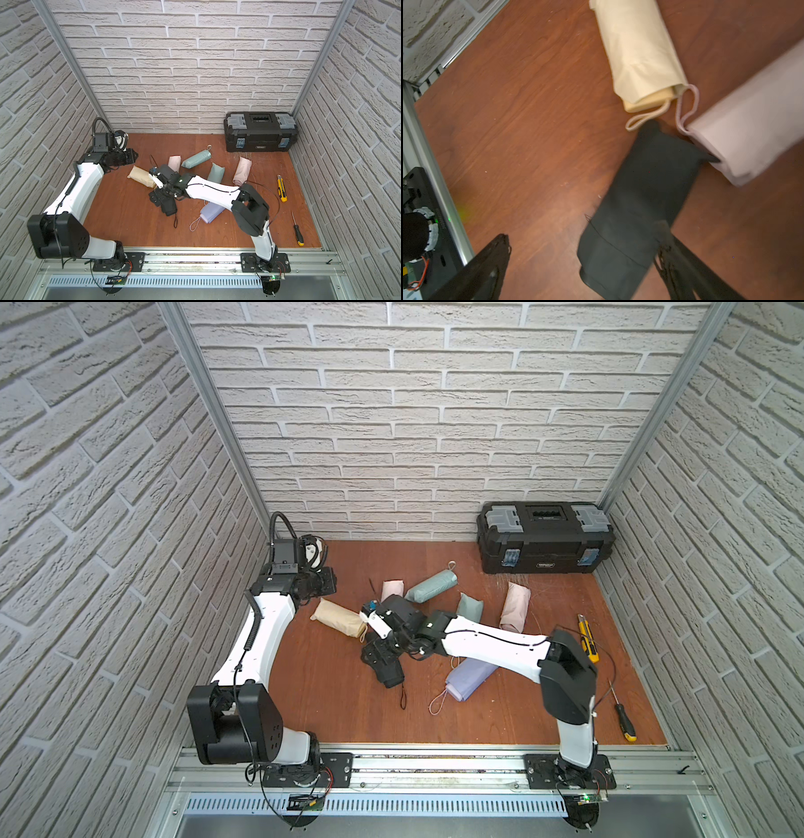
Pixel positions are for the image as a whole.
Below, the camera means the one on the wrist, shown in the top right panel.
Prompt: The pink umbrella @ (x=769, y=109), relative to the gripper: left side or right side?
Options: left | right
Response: right

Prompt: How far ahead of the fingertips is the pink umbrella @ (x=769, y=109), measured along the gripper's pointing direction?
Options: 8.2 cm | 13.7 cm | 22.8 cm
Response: 8.2 cm

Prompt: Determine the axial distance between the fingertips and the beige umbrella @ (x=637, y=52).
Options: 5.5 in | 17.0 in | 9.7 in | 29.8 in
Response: 5.5 in

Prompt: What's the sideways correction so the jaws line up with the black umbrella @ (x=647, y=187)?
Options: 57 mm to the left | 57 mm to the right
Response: 57 mm to the right

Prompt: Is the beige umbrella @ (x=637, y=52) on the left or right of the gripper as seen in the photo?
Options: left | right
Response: right

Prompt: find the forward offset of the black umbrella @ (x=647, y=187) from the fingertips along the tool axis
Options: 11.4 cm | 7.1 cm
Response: 7.1 cm

